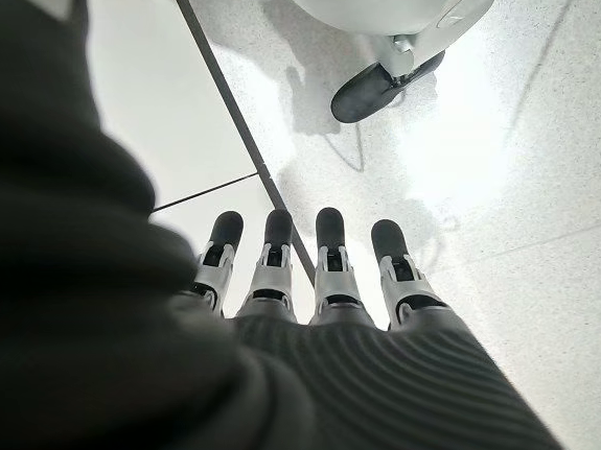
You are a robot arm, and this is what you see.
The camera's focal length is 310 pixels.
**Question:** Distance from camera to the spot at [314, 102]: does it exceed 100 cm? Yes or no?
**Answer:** no

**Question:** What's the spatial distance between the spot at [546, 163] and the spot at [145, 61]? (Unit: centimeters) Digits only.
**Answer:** 58.6

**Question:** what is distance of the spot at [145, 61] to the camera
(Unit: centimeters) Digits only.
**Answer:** 37.7

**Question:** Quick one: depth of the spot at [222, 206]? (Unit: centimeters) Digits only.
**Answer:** 40.8

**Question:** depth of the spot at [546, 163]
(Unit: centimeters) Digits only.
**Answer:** 49.6

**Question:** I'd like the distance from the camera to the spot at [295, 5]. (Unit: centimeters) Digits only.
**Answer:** 51.3

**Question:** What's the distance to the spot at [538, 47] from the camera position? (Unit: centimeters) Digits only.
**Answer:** 45.6

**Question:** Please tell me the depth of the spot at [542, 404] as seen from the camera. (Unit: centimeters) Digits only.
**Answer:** 59.3

